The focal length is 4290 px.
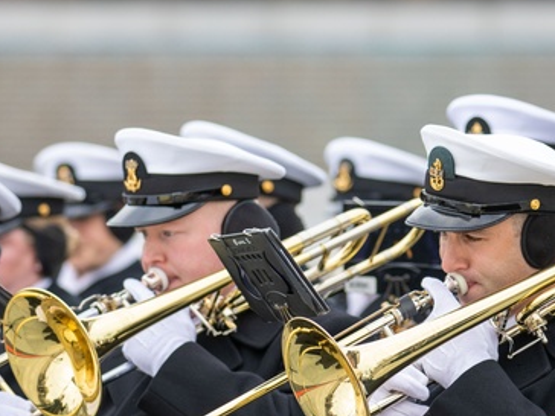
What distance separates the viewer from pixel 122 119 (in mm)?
41700

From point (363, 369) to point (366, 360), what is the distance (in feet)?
0.12

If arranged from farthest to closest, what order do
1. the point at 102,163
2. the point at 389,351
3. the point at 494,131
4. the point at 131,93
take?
the point at 131,93 > the point at 102,163 > the point at 494,131 > the point at 389,351

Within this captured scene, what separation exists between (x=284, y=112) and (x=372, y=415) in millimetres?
32974

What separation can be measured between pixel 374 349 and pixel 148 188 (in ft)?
5.21

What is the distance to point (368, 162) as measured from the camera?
496 inches

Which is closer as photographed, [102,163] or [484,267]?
[484,267]

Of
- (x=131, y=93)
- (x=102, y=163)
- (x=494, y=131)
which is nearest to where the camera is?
(x=494, y=131)

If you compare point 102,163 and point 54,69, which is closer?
point 102,163

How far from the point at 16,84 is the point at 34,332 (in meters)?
32.4

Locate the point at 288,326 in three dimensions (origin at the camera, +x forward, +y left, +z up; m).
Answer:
(8.77, -0.02, -0.24)

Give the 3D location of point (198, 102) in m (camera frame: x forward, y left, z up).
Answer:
(41.74, 0.76, 1.02)

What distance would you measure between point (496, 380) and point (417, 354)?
0.20 metres

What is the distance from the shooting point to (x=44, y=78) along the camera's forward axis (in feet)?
138

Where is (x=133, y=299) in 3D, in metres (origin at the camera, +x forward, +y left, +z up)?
(10.02, 0.34, -0.21)

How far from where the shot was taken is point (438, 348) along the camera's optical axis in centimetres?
884

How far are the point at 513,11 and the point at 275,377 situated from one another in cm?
3226

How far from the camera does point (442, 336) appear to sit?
873 cm

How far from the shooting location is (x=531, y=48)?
41047 mm

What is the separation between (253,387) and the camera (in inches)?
378

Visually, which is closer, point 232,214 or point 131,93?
point 232,214

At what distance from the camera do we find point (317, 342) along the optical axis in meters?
8.71

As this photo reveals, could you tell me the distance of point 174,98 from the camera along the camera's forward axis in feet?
137
